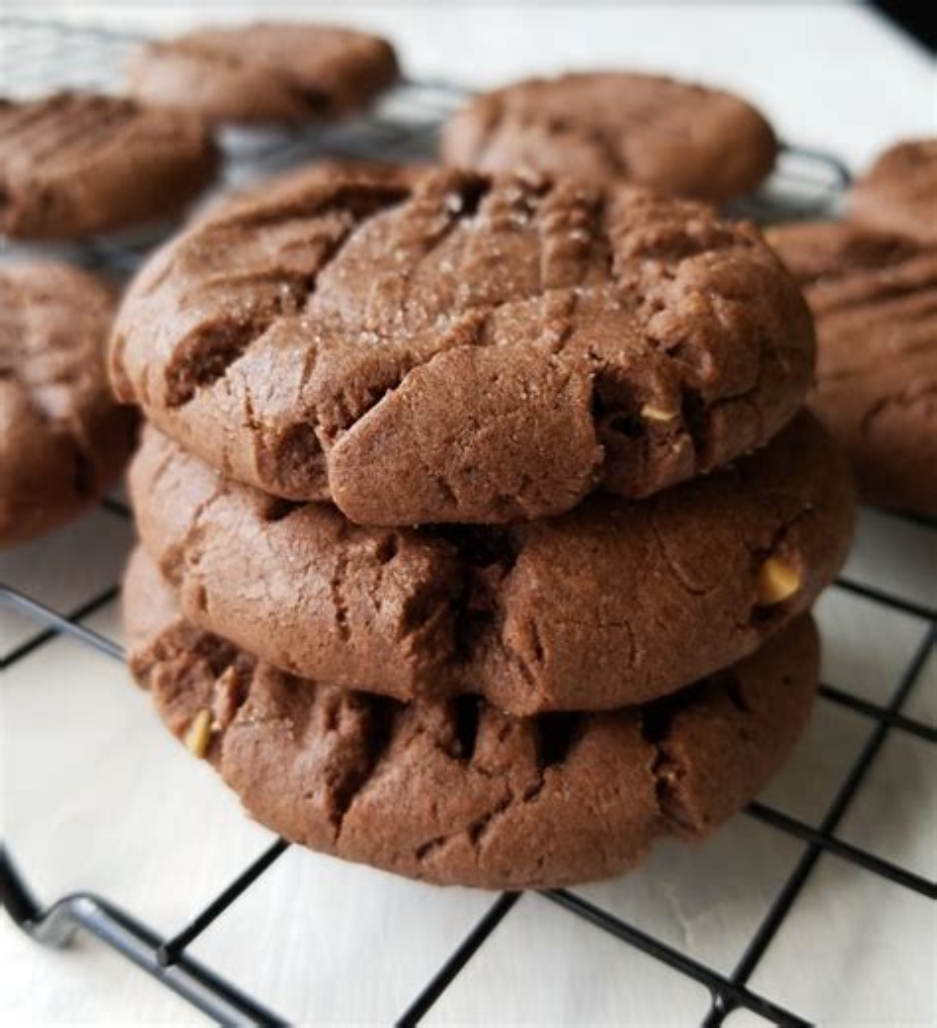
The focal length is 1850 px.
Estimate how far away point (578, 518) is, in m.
0.182
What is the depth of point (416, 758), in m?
0.182
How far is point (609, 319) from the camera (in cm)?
18.1
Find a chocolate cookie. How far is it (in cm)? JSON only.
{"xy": [505, 582], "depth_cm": 18.0}
